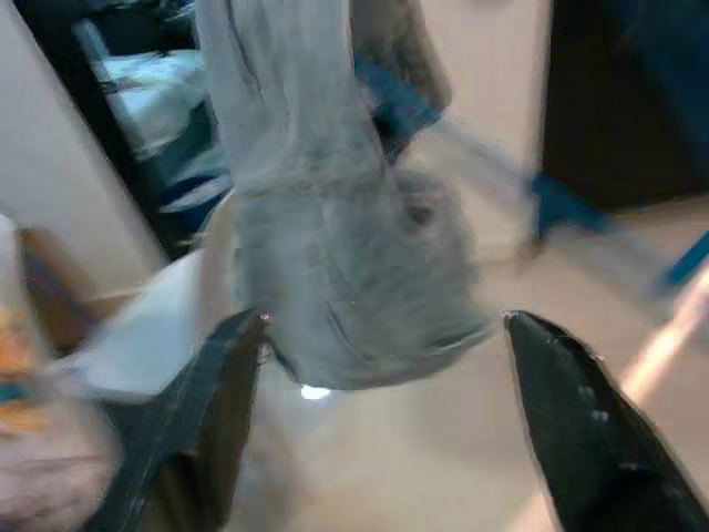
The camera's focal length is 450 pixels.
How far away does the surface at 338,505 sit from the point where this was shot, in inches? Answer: 33.6
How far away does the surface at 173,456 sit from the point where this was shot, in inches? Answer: 2.5
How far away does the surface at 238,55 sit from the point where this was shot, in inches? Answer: 9.7
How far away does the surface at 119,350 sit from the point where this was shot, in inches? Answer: 32.6
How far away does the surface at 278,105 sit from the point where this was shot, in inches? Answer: 9.3
